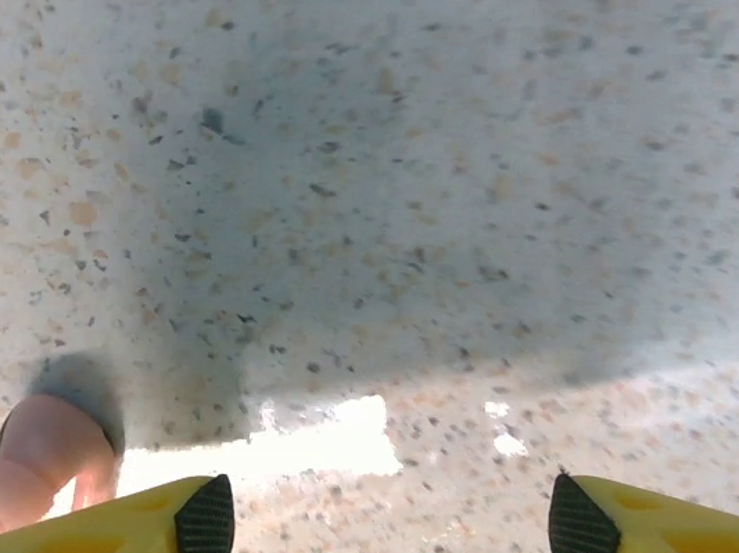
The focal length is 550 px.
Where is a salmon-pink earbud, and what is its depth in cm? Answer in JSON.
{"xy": [39, 458], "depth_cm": 9.2}
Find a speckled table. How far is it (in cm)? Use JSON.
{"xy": [490, 172], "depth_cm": 9.7}
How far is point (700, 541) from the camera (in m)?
0.069
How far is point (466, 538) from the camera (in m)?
0.121
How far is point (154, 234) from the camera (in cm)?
9.3
